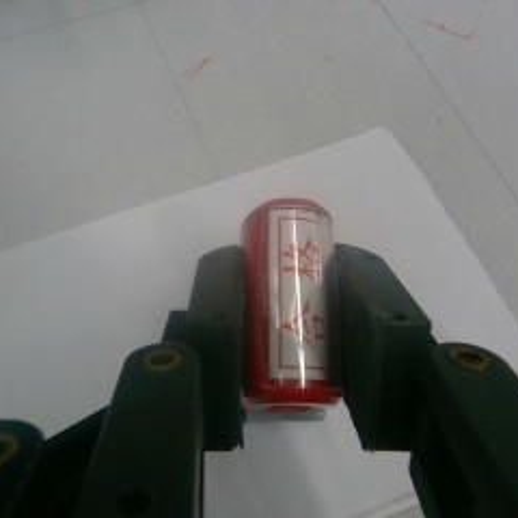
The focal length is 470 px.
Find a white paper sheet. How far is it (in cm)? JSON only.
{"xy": [65, 298], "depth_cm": 13.9}
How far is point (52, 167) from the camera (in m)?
0.157
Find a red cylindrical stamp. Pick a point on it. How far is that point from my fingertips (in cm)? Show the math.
Where the fingertips would meet: at (282, 285), depth ≈ 11.2 cm
Red cylindrical stamp: at (288, 244), depth ≈ 9.6 cm
Ahead = object depth - fingertip depth = 9.6 - 11.2 = -1.6 cm
Right of the fingertips ≈ 0.0 cm
Down from the fingertips ≈ -0.9 cm
Straight-line distance = sqrt(ahead^2 + right^2 + down^2) = sqrt((-1.6)^2 + 0.0^2 + (-0.9)^2) = 1.8 cm
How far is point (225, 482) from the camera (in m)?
0.122
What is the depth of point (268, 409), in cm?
9.1
